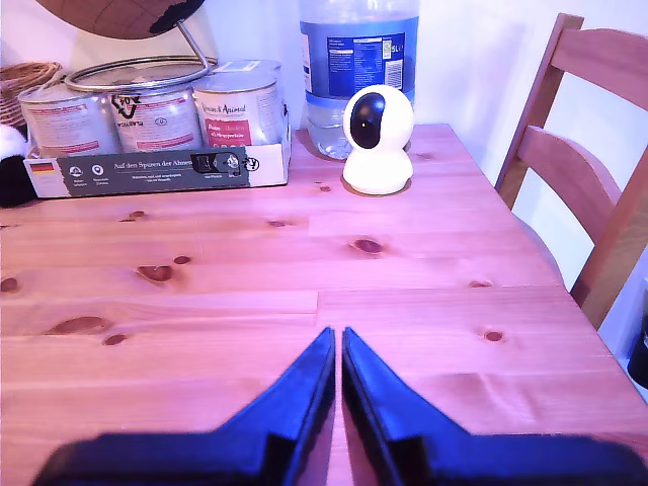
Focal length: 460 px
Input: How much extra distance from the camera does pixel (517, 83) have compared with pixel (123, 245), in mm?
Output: 254 mm
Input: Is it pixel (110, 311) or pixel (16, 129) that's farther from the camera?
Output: Pixel (16, 129)
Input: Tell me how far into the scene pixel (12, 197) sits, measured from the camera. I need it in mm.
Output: 565 mm
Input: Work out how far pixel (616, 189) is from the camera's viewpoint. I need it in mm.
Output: 490 mm
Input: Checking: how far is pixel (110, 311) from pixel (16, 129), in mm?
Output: 392 mm
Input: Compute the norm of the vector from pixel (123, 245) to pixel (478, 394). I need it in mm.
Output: 365 mm
